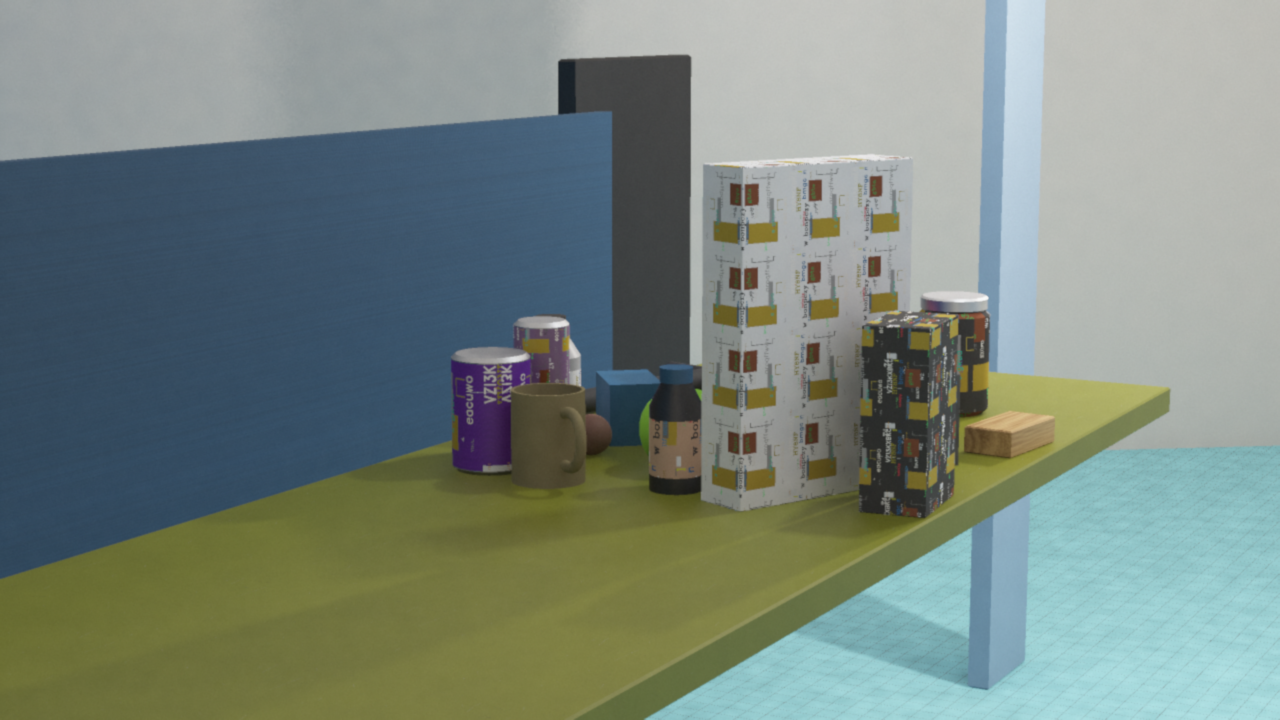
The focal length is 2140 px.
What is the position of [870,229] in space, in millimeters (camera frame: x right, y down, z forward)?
(203, -115, 1888)

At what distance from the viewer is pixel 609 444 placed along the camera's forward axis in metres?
2.115

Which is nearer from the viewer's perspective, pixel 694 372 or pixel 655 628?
pixel 655 628

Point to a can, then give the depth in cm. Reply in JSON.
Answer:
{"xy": [485, 407], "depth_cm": 196.8}

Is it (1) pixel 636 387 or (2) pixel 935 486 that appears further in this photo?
(1) pixel 636 387

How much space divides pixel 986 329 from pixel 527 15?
133.59 inches

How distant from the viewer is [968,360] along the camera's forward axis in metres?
2.250

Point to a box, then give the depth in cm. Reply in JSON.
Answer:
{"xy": [794, 318], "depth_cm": 184.8}

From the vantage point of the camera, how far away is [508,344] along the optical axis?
259.4 centimetres

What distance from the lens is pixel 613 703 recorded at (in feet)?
4.439

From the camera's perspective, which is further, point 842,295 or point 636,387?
point 636,387

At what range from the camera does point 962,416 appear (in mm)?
2264

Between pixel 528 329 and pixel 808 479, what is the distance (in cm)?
31.7

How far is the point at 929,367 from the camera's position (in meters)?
1.797

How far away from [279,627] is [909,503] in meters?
0.583

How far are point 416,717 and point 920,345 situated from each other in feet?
2.149

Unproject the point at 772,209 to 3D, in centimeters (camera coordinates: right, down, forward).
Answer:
(11.2, -12.8, 181.7)

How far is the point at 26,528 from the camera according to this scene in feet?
6.290

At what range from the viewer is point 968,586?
4.484 metres
